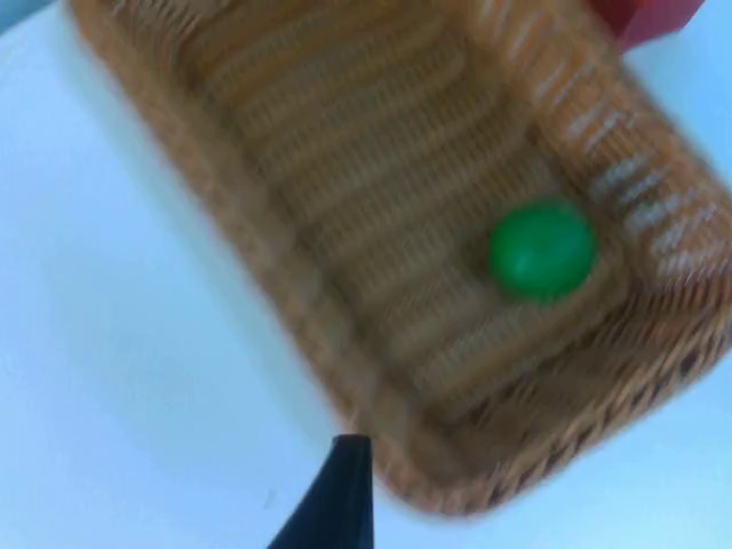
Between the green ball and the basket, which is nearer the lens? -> basket
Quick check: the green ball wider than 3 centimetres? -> Yes.
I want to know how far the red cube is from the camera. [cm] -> 34.3
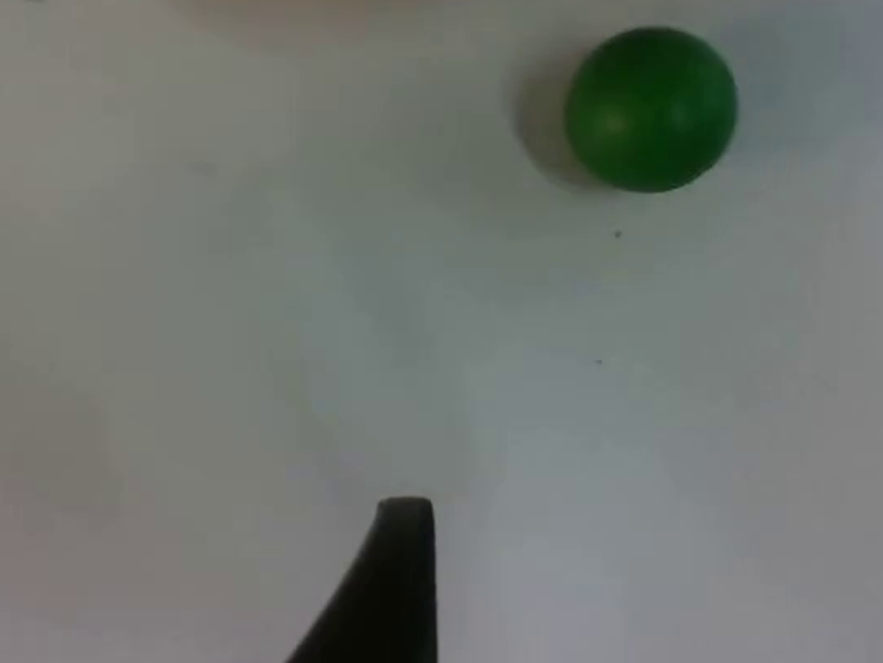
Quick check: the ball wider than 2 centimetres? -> Yes.
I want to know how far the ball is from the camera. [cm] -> 24.7
